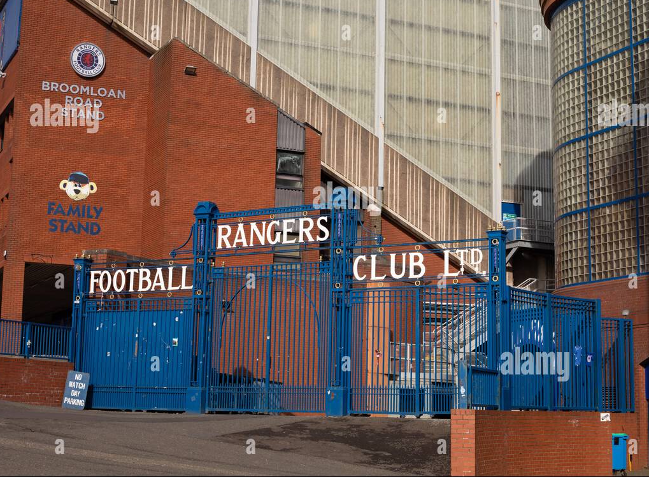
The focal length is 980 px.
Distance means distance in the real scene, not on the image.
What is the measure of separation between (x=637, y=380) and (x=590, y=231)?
4.51 metres

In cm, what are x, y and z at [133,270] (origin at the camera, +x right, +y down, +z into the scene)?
(-472, 80, 2427)

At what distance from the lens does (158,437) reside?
16.5 meters

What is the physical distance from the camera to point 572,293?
2842cm

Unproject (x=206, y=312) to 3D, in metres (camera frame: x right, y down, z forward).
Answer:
(-2.71, 1.69, 22.45)

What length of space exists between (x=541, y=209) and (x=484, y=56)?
7.85m

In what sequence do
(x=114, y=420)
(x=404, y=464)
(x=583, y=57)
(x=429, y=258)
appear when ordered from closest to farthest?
(x=404, y=464), (x=114, y=420), (x=583, y=57), (x=429, y=258)

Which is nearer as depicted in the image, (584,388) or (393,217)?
(584,388)

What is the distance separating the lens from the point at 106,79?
35.4 m

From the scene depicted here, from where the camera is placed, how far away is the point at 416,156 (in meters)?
44.5

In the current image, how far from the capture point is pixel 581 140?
28.3 m

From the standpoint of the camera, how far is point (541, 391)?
18.3 metres

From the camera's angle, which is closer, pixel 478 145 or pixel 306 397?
pixel 306 397

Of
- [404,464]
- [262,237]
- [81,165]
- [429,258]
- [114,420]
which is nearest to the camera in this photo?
[404,464]

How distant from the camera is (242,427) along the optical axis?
18.2m

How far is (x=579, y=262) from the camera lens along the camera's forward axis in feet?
92.0

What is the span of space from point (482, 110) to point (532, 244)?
716 centimetres

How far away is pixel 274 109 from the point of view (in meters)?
35.7

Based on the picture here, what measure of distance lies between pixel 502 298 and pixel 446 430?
268cm

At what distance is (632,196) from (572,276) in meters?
3.28

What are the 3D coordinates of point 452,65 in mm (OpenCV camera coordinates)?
(6081, -8200, 46166)

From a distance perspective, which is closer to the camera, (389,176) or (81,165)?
(81,165)

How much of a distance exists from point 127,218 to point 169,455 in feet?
69.4
